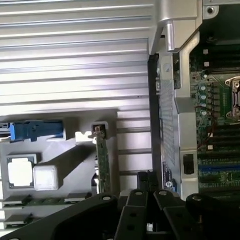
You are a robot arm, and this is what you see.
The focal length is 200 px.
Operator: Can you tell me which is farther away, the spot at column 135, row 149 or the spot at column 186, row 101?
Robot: The farther one is the spot at column 135, row 149.
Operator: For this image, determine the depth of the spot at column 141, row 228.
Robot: 0.07m from the camera.
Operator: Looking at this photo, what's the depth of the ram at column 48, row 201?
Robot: Depth: 0.35m.
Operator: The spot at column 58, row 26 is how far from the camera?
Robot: Somewhere near 0.37m.
